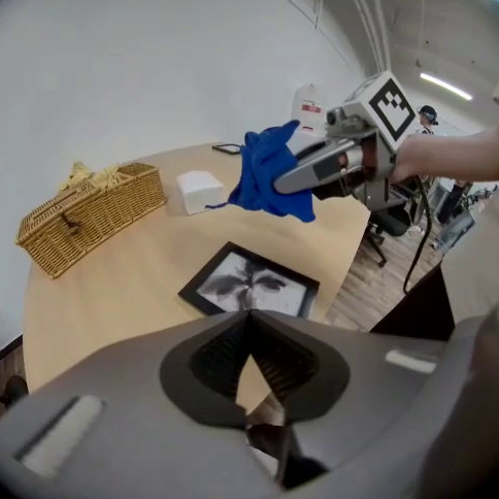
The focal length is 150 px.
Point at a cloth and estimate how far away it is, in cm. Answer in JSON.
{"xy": [267, 158], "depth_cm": 15.7}
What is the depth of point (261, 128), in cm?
115.8
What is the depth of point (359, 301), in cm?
85.2
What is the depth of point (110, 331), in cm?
14.0
